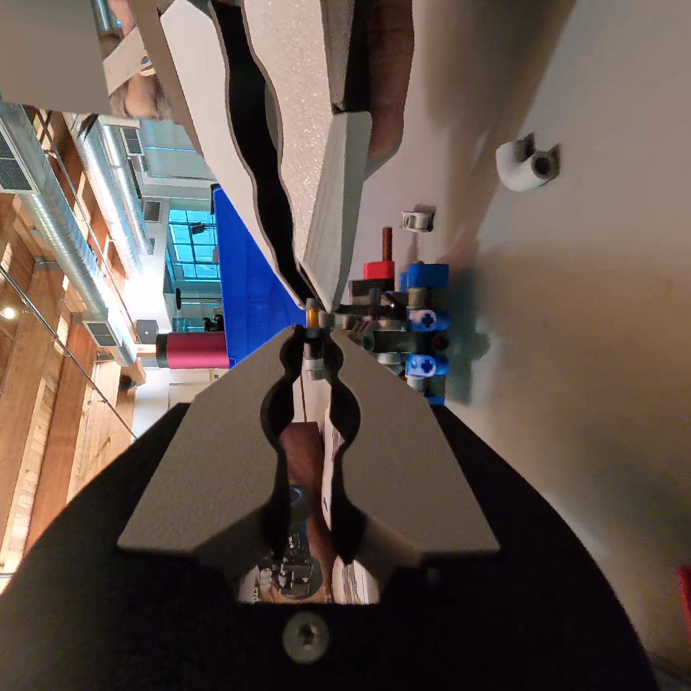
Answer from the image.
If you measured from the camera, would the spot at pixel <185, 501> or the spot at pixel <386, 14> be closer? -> the spot at pixel <185, 501>
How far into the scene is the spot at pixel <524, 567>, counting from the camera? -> about 6.3 cm
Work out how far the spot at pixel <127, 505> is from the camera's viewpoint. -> about 6.6 cm
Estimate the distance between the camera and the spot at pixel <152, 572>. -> about 5.6 cm
